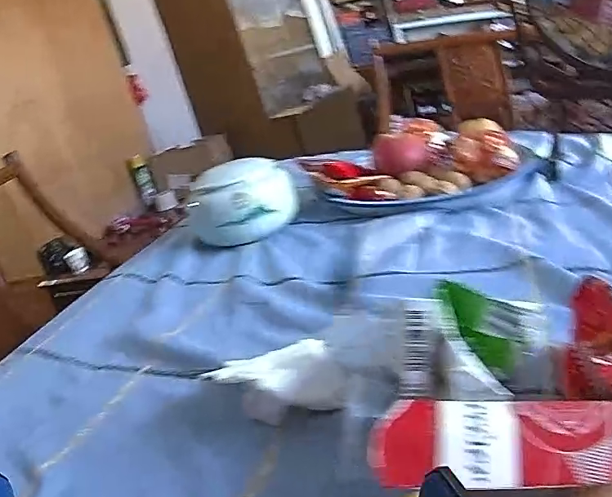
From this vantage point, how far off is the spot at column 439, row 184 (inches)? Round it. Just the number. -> 23
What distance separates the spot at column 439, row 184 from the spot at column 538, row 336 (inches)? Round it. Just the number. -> 14
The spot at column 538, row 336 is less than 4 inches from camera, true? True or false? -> false
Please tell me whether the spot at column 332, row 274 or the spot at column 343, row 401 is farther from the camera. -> spot at column 332, row 274
